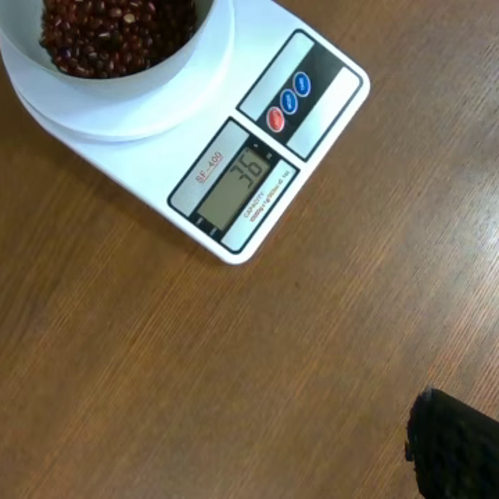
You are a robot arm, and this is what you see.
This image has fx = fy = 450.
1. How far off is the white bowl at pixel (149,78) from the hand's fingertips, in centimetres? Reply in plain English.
The white bowl at pixel (149,78) is located 18.9cm from the end effector's fingertips.
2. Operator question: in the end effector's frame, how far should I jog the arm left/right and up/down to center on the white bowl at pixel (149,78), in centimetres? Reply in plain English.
In the gripper's own frame, pointing the fingers straight at the white bowl at pixel (149,78) calls for a shift of 3.0cm to the left and 5.0cm up.
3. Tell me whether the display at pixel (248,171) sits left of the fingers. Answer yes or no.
no
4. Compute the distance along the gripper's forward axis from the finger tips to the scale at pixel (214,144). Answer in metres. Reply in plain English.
For the fingertips to be even with the scale at pixel (214,144), the arm must advance 0.210m.
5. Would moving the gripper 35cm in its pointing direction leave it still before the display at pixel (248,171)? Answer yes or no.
no
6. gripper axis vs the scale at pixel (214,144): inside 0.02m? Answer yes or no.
yes
